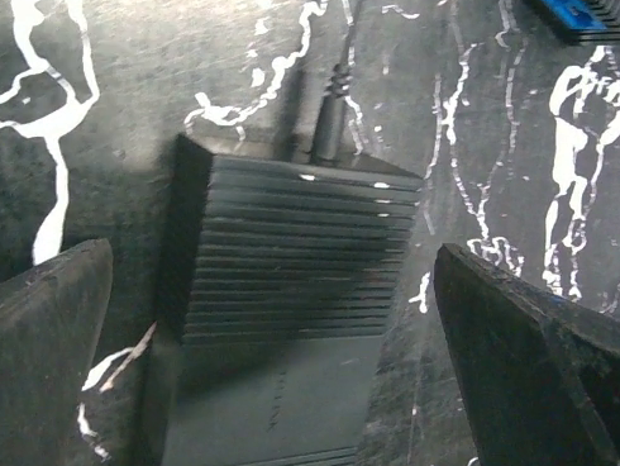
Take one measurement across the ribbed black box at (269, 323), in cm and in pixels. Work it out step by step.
Physical span ≈ 6.8 cm
Edge pixels: (155, 307), (381, 339)
Apparent span = sqrt((381 - 155)^2 + (339 - 307)^2) = 228 px
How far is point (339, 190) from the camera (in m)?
0.145
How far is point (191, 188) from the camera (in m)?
0.140
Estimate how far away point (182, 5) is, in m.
0.145
